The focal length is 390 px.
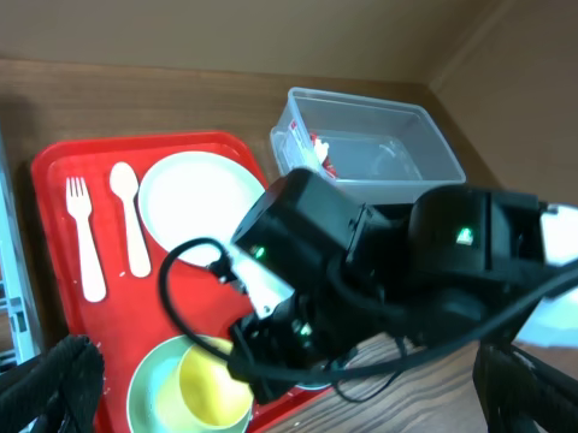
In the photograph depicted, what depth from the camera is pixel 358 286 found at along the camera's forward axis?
223mm

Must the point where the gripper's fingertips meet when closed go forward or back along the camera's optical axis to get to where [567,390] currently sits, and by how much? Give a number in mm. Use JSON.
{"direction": "back", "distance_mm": 30}

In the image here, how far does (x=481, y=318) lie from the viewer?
18.7 cm

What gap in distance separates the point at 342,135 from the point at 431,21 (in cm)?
33.9

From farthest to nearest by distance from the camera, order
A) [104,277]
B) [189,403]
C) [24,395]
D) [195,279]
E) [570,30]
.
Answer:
1. [570,30]
2. [195,279]
3. [104,277]
4. [189,403]
5. [24,395]

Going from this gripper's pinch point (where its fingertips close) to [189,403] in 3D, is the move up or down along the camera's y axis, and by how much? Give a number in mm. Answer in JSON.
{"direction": "down", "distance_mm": 135}

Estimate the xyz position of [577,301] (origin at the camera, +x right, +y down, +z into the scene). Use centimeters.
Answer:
(13.3, 3.9, 17.8)

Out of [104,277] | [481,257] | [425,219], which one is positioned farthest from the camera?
[104,277]

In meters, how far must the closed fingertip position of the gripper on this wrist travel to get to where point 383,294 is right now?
0.134

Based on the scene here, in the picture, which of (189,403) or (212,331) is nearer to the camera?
(189,403)

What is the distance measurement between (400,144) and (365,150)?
9.3cm

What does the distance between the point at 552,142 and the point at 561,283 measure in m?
0.798

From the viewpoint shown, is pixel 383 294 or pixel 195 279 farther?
pixel 195 279

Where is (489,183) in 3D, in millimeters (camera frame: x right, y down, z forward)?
(469, -77, 910)

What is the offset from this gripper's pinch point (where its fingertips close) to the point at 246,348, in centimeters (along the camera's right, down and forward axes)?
(-3.0, 6.1, 18.5)

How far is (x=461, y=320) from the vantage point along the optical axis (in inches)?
7.35

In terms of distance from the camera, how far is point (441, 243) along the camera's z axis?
0.197 meters

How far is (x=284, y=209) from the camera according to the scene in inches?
8.52

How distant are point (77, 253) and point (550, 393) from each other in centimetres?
46.7

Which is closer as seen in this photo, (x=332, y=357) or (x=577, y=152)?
(x=332, y=357)

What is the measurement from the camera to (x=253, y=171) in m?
0.607

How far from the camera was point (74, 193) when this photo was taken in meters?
0.468

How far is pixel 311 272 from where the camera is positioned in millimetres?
233

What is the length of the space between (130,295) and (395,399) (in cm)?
36.2

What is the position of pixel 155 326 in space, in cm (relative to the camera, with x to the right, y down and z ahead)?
(-14.8, 12.2, 43.2)

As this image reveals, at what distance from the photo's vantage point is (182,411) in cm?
35.1

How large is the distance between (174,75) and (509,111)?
730 mm
